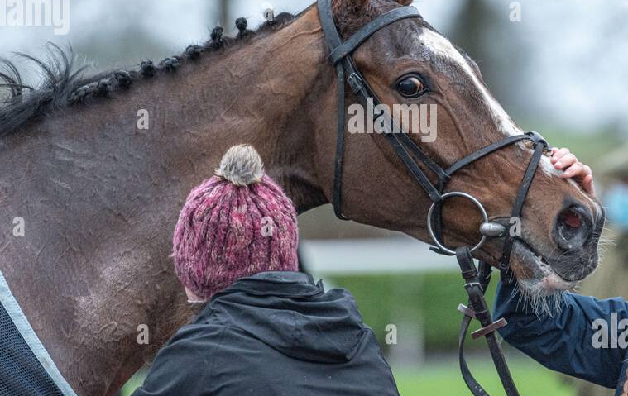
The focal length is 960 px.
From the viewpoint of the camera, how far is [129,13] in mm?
10721

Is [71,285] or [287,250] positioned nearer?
[287,250]

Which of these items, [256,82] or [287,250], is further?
[256,82]

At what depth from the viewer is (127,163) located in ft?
8.68

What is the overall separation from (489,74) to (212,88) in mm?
10492

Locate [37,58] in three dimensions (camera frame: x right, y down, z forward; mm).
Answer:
(-794, -404, 2829)

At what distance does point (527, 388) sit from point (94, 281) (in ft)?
25.0

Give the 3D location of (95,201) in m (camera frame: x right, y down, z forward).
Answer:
(-0.58, 0.01, 2.61)

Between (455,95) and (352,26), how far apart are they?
1.20 ft

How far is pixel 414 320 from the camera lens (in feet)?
37.9

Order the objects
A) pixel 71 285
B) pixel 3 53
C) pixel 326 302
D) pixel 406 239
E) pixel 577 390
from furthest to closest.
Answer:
1. pixel 406 239
2. pixel 3 53
3. pixel 577 390
4. pixel 71 285
5. pixel 326 302

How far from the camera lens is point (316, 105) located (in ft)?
9.05

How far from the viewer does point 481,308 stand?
278cm

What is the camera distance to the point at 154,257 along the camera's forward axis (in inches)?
102

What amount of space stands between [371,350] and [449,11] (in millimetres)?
10799

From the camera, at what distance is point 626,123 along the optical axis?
11.7 meters

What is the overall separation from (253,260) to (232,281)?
7cm

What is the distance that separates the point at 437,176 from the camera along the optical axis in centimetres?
272

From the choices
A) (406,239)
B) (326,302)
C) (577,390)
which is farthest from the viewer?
(406,239)

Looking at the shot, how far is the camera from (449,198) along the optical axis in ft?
8.89

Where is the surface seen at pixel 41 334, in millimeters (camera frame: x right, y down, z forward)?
(-669, 336, 2453)

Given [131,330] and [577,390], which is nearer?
[131,330]

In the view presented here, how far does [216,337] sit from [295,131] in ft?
3.08
